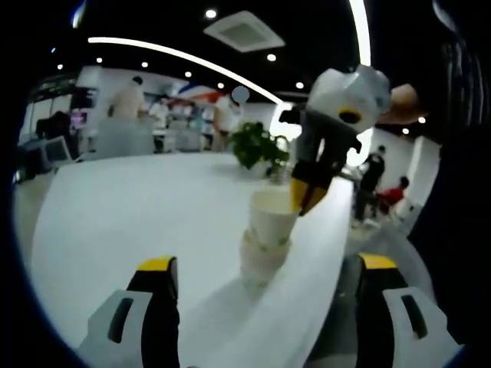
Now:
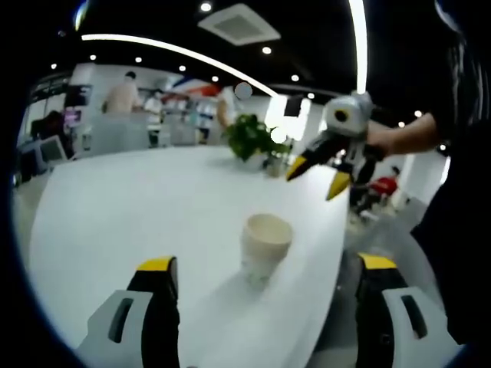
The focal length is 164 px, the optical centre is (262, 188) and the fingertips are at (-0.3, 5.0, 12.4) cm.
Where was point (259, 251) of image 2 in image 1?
[259, 255]
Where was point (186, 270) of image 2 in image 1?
[186, 273]
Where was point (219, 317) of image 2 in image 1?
[218, 320]
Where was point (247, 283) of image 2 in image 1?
[246, 288]
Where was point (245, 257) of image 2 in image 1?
[244, 262]
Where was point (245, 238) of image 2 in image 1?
[246, 242]
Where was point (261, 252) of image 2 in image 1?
[261, 255]
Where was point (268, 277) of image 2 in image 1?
[268, 281]
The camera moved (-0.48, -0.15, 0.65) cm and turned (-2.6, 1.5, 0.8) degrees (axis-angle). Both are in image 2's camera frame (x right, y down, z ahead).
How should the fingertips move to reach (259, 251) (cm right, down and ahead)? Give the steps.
In image 1: (259, 255)
Lens distortion: small
Corrected for the turn = (259, 255) rotated by (2.6, -1.5, -0.8) degrees = (256, 247)
Parallax in y = 247 - 251 = -4 px, too small to triangulate
Depth ≈ 20.2 cm
Right of the camera ≈ -0.4 cm
Down from the camera ≈ 8.2 cm
From the fingertips = (right, down, depth) - fingertips = (-0.4, 8.2, 20.2) - (-0.3, 5.0, 12.4) = (-0.1, 3.2, 7.8) cm
Between the fingers? no
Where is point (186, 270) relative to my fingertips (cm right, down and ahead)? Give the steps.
In image 1: (186, 273)
Lens distortion: too large to triangulate
Depth ≈ 23.7 cm
Right of the camera ≈ -13.3 cm
Down from the camera ≈ 14.2 cm
From the fingertips = (right, down, depth) - fingertips = (-13.3, 14.2, 23.7) - (-0.3, 5.0, 12.4) = (-13.0, 9.2, 11.3) cm
Between the fingers? no
